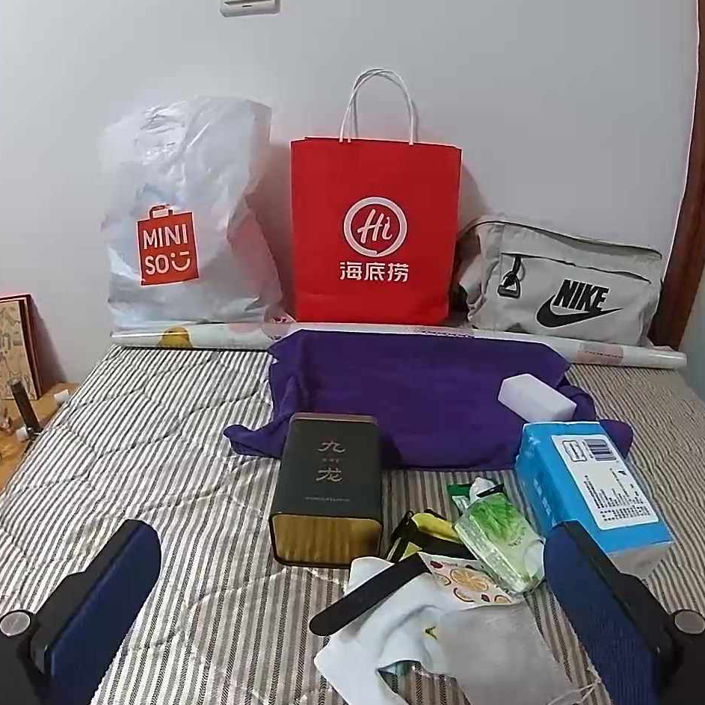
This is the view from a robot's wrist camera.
The camera depth at the green wipes packet is 30.5 centimetres.
The camera is separated from the white sock by 25.6 centimetres.
Between the black strip at [368, 596] and the white plastic bag at [182, 226], the distance is 48.2 centimetres.
The blue tissue pack has a depth from the camera of 32.4 centimetres.
Out of the grey face mask and the striped mattress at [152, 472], closest to the camera is the grey face mask.
Of the black strip and the white sponge block, the more remote from the camera is the white sponge block.
The width of the dark tea tin is 7.7 centimetres.
